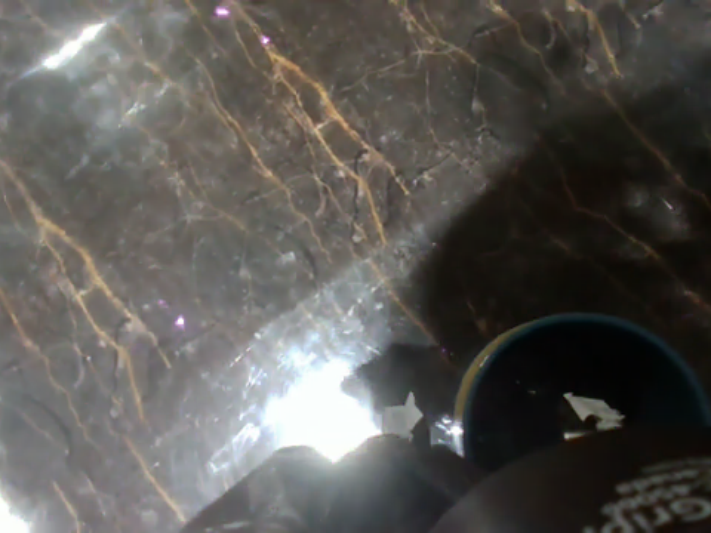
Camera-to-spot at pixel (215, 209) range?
346 mm.
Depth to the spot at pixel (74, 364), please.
339 mm.
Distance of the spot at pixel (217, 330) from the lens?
337 mm.
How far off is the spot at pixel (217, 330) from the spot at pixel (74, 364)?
72 mm.
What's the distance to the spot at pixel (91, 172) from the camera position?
353 mm.
